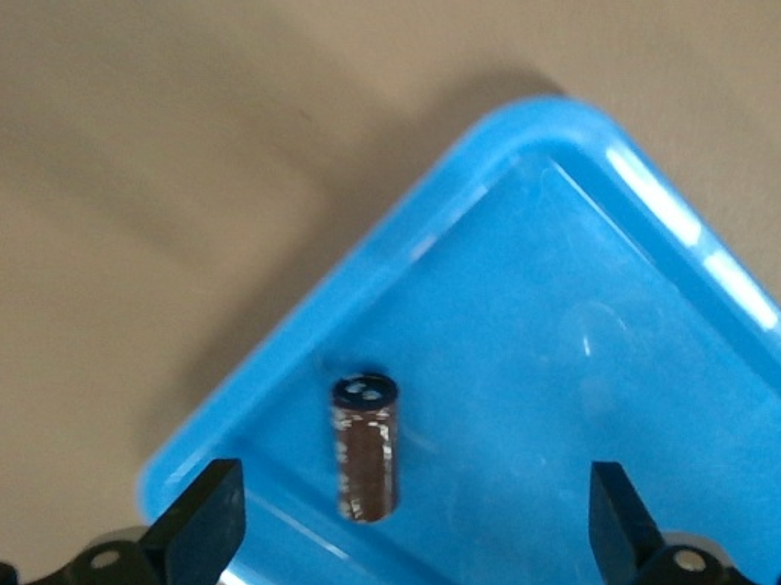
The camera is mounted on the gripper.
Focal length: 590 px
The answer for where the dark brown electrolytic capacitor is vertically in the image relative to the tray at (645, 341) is down.
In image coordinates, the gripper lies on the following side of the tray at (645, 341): left.
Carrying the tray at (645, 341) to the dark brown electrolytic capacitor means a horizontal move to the left in the frame.
